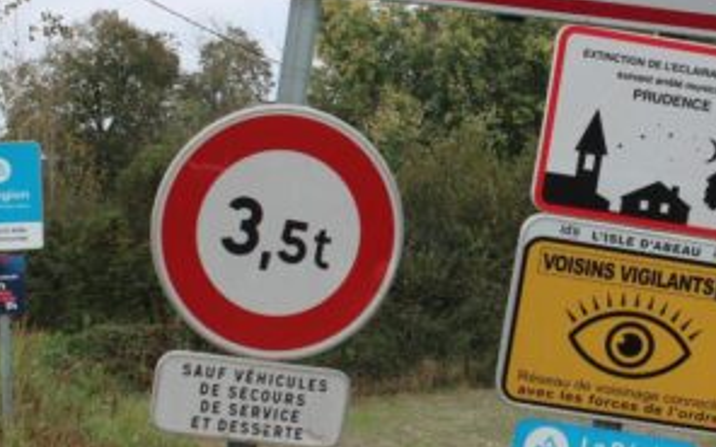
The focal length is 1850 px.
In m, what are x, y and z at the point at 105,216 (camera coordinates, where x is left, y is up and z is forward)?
(5.23, 0.15, 39.00)

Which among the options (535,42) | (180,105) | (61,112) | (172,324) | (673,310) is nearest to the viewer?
(673,310)

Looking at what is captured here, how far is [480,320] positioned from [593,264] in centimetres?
3388

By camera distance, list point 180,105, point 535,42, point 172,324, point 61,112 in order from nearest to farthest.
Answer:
point 172,324, point 535,42, point 61,112, point 180,105

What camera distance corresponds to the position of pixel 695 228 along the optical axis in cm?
381

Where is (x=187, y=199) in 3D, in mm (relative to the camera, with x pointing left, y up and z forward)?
(366, 52, 4029)

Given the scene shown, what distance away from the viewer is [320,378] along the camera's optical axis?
13.4 ft

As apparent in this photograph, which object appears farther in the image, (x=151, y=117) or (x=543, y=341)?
(x=151, y=117)

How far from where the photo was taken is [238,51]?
6815 centimetres

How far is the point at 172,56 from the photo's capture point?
70.1m

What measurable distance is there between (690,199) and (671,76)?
0.26 metres

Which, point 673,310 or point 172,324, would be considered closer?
point 673,310

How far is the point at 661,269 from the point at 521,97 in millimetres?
44578

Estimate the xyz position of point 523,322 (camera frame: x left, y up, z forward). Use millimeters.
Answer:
(-345, -207, 3841)

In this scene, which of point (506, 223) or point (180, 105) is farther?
point (180, 105)

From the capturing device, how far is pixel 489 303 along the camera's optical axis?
3738 cm

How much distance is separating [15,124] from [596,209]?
129ft

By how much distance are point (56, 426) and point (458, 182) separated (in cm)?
2616

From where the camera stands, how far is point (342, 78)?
50.2 m

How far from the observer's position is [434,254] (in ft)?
123

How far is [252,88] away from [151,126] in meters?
4.05

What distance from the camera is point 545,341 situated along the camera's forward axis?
3838mm

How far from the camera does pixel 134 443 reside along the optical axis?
12.9 meters
